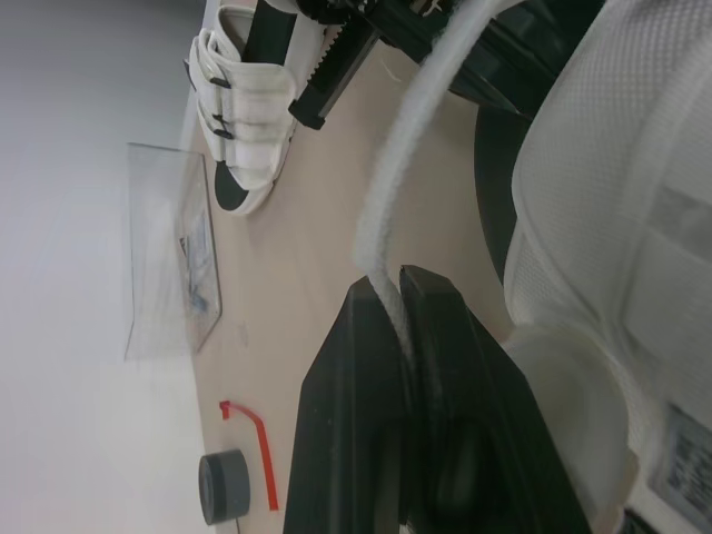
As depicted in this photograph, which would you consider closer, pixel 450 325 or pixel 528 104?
pixel 450 325

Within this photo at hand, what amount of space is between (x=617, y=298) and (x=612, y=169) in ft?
0.085

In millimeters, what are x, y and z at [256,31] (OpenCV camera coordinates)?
(-71, -162, 304)

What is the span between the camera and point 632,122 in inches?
3.28

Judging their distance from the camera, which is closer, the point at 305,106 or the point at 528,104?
the point at 528,104

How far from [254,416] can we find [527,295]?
34.7cm

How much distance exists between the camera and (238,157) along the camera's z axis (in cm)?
32.9

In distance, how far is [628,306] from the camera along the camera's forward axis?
0.280ft

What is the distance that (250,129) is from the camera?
317mm

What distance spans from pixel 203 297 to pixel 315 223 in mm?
307

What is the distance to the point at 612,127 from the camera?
0.087 metres

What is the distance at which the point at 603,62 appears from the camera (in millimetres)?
88

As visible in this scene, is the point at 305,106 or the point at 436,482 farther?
the point at 305,106

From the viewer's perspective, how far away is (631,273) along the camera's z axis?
3.35 inches

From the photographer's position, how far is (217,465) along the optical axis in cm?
42.3

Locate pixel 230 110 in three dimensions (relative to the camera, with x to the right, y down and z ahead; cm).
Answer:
(-9.0, -10.9, 31.0)

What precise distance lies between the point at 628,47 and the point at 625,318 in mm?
53
